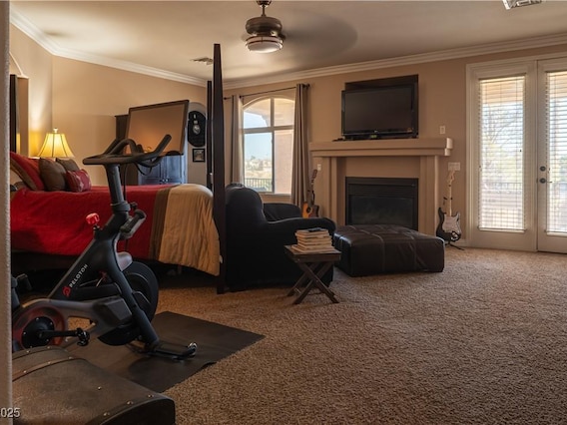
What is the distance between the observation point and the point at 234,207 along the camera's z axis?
3354 millimetres

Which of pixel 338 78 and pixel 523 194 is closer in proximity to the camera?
pixel 523 194

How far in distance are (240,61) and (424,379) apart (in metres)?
5.37

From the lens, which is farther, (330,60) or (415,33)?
(330,60)

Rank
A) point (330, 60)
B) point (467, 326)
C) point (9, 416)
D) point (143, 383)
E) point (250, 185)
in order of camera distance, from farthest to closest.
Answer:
point (250, 185)
point (330, 60)
point (467, 326)
point (143, 383)
point (9, 416)

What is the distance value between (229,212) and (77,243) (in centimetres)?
119

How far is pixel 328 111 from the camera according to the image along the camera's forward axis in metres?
6.68

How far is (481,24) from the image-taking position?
15.3 feet

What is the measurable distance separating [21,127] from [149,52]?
1.90m

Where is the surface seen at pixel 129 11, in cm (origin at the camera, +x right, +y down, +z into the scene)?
(-154, -201, 436)

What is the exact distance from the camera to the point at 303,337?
8.07 feet

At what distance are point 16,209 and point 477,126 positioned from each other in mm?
5147

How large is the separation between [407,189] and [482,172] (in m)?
0.95

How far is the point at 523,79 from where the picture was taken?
5230mm

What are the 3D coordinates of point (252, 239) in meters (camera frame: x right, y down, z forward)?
(-0.24, 0.21, 3.38)

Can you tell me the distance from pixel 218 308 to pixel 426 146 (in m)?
3.64

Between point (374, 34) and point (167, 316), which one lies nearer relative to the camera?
point (167, 316)

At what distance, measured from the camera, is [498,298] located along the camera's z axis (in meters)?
3.22

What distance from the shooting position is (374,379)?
1.94 meters

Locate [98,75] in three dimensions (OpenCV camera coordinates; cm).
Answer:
(-258, -191, 607)

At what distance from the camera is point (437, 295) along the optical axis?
3307mm

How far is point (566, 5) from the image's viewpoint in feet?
13.6

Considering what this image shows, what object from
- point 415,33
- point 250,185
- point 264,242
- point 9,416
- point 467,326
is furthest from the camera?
point 250,185
